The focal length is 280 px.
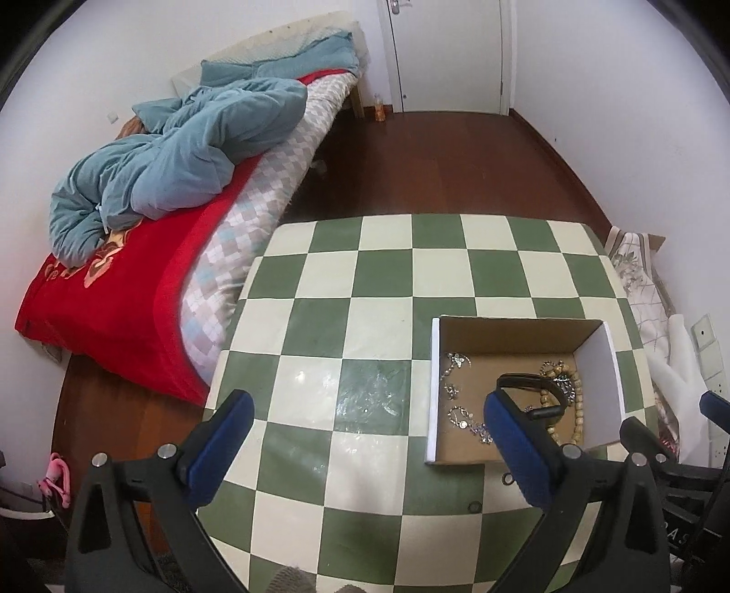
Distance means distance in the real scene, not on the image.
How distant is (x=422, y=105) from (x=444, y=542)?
7.845 ft

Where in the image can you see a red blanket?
(119, 292)

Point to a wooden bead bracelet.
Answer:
(577, 411)

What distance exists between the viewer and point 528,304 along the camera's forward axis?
0.301m

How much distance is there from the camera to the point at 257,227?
1.576 feet

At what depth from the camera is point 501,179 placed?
3.787 feet

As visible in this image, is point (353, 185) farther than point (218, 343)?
Yes

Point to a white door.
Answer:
[447, 55]

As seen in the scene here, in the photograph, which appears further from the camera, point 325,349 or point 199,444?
point 325,349

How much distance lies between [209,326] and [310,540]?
0.310 metres

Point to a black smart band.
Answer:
(534, 397)

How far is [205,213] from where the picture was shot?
0.439 m

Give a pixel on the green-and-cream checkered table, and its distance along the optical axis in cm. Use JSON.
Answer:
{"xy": [347, 283], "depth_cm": 35.7}

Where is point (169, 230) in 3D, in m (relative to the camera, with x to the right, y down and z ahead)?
(-0.379, -0.153, 0.425)

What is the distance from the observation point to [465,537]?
18.2 centimetres

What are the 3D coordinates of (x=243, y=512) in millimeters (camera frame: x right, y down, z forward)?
(-131, 214, 218)

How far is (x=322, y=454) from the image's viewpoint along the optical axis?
24.8cm

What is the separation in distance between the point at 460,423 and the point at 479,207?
1.047 m

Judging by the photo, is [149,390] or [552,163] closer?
[149,390]

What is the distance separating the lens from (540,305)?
0.296 meters

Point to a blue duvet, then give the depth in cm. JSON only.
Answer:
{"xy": [183, 151], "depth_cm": 36.1}

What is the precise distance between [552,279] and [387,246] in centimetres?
23.4

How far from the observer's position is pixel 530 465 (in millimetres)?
67
